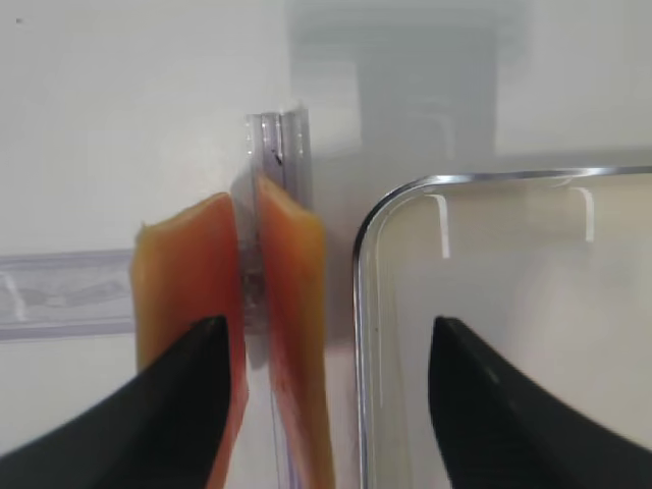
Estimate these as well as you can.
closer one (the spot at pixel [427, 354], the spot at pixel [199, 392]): the spot at pixel [199, 392]
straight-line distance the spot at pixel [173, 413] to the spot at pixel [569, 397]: 7.5 inches
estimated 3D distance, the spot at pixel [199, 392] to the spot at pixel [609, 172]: 6.6 inches
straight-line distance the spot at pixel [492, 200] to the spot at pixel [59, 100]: 6.6 inches
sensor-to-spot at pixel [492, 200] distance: 7.7 inches
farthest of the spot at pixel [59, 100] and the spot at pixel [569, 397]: the spot at pixel [569, 397]
